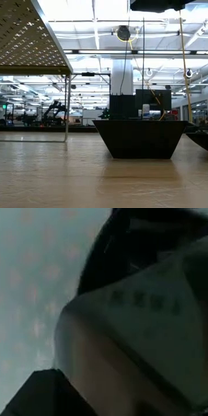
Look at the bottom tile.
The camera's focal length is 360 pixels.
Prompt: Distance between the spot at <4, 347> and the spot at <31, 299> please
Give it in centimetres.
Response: 2.6

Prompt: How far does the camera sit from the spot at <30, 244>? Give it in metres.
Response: 0.142

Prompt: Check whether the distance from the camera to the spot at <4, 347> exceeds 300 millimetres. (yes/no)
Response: no

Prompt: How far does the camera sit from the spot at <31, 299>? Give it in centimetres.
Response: 15.1

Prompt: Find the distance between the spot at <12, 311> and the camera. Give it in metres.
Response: 0.150

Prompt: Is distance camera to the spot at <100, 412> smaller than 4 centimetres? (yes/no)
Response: no

